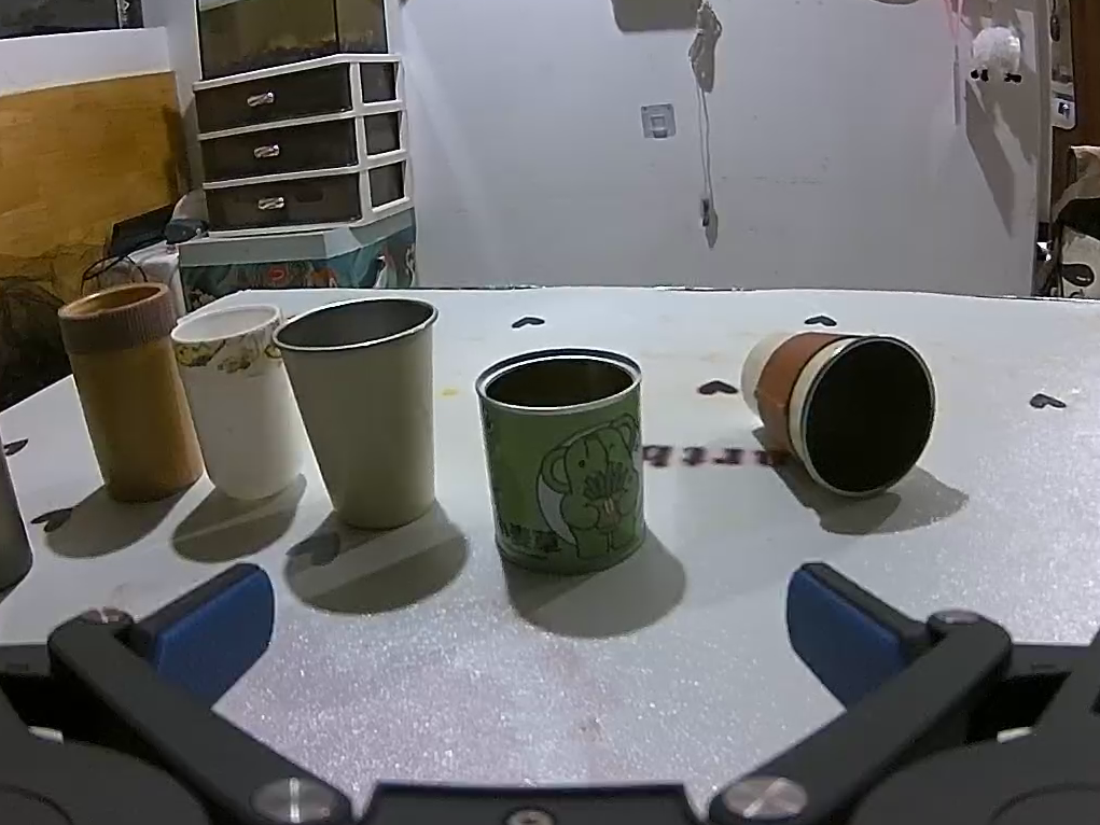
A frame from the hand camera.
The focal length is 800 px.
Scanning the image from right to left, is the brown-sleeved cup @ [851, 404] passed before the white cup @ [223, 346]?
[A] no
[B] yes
B
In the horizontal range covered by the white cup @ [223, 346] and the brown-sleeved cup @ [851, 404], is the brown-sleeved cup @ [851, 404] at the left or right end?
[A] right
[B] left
A
